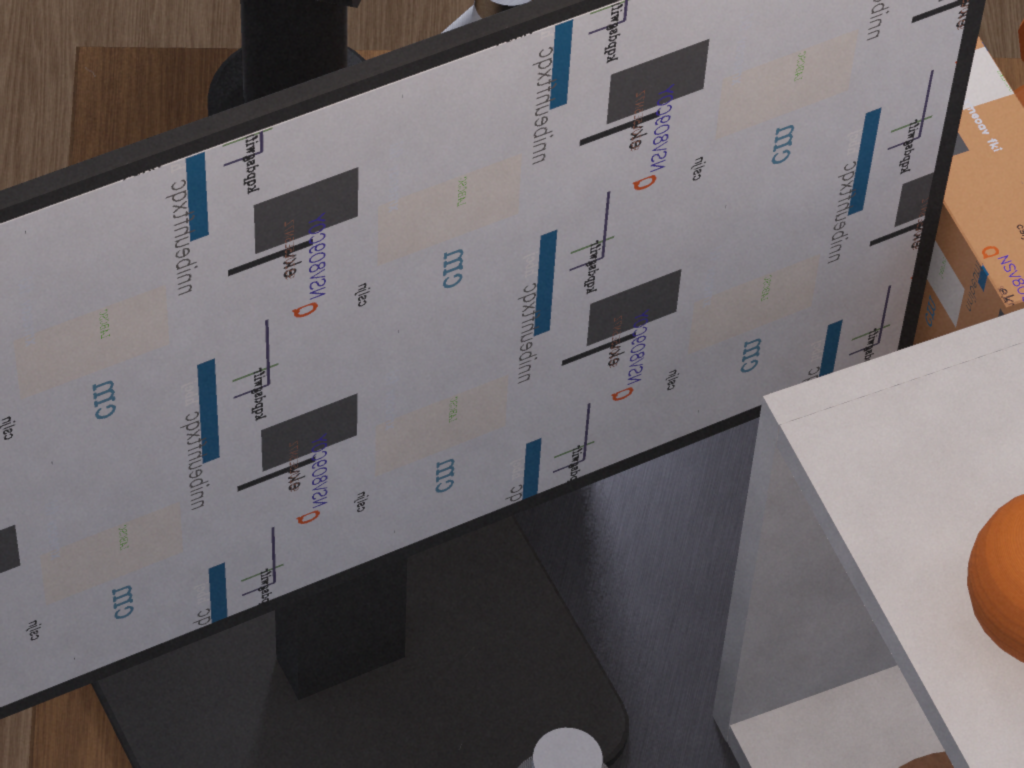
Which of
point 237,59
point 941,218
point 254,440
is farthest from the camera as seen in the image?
point 237,59

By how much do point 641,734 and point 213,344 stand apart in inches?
15.10

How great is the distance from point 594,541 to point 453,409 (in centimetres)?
24.4

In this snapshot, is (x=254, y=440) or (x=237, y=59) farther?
(x=237, y=59)

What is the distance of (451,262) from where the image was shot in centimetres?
153.4

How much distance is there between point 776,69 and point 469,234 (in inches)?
5.54

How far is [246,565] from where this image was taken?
1644 millimetres

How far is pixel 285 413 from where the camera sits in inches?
61.58

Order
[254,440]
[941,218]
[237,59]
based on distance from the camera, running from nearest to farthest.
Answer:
[254,440] < [941,218] < [237,59]

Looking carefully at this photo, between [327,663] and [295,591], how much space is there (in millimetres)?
94

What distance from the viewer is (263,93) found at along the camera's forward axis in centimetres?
192.0

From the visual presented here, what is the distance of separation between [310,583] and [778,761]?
244 millimetres

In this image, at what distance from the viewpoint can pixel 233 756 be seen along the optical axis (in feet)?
5.785

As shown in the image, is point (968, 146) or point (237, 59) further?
point (237, 59)

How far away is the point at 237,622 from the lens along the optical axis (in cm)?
167.9

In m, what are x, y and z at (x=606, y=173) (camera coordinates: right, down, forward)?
(0.038, -0.085, 1.536)

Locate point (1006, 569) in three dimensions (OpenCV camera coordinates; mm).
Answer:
(190, 71, 1468)

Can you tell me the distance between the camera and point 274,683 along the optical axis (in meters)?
1.786

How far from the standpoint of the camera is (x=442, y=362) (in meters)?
1.590

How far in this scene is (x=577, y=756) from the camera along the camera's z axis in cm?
164.6

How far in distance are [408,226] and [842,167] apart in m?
0.217

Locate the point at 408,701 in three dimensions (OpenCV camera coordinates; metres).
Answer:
(-0.048, 0.148, 1.783)
